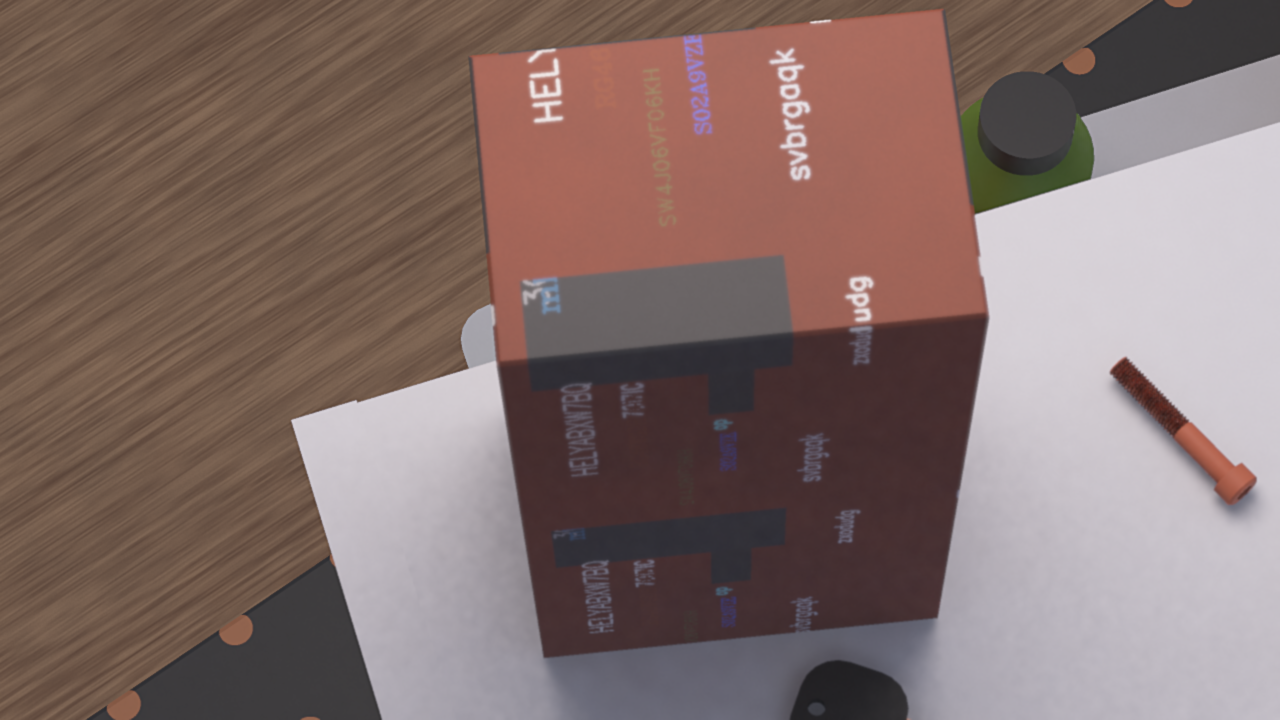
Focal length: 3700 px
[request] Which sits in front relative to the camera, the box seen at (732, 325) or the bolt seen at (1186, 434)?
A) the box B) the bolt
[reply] A
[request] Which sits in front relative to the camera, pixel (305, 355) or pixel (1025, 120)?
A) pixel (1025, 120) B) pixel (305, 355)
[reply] A
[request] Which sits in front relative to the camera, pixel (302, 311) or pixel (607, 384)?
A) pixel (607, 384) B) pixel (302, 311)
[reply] A
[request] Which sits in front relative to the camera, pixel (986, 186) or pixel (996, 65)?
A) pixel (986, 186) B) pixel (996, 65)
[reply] A
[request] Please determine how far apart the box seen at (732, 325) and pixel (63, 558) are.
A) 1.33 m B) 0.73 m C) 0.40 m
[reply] A
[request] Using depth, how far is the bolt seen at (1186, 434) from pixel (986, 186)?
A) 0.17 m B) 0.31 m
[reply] B
